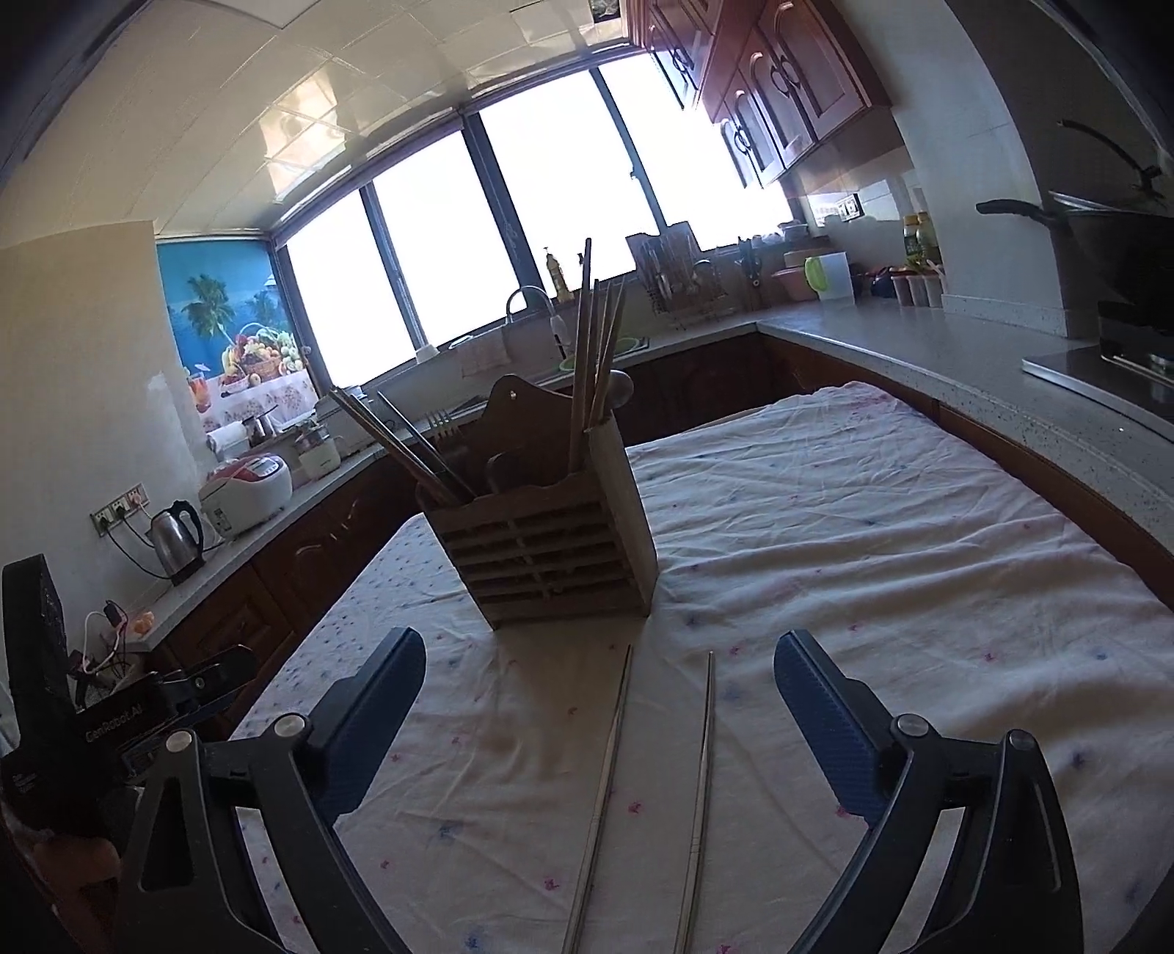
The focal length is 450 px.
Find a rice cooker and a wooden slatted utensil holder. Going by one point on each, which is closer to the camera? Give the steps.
Rice cooker: at (242, 494), depth ≈ 104.4 cm
Wooden slatted utensil holder: at (556, 544), depth ≈ 30.7 cm
Depths: 30.7 < 104.4
Closer: wooden slatted utensil holder
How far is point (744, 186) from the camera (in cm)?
145.2
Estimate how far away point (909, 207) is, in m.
0.834
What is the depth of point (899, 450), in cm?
38.3
